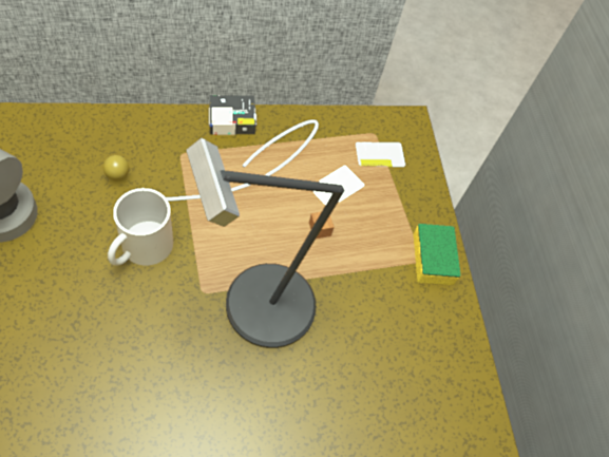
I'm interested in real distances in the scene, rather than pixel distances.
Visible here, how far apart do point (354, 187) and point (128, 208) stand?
0.396 meters

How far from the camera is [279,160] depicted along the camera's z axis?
1.092 m

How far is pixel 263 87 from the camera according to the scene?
1542mm

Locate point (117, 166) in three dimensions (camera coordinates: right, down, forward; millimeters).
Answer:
(-312, -104, 994)

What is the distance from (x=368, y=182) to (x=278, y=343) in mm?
357

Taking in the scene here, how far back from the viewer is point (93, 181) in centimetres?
101.9

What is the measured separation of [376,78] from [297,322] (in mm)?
854

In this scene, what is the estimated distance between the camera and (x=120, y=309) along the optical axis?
2.972ft

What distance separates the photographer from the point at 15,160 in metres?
0.854

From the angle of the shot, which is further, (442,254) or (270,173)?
(270,173)

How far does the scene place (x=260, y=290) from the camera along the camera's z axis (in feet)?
3.061

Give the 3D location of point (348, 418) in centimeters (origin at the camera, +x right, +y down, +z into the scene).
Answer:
(6.3, 27.1, 86.7)

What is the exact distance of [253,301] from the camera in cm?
92.2

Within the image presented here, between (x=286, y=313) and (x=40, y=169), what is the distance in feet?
1.629

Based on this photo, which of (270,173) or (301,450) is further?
(270,173)

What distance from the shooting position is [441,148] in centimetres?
228.2
